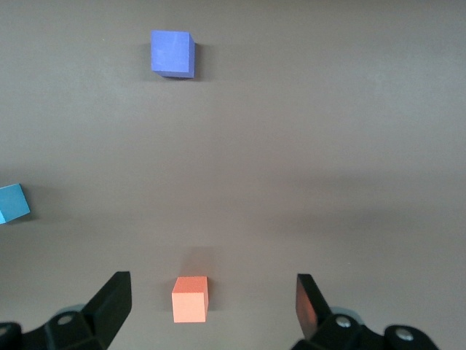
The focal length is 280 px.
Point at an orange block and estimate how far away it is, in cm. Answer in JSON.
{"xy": [190, 295], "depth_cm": 52.7}
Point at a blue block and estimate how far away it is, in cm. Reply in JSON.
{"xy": [172, 47], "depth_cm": 43.9}
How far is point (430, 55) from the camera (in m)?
0.499
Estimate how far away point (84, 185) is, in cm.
54.3
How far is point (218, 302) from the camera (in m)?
0.597
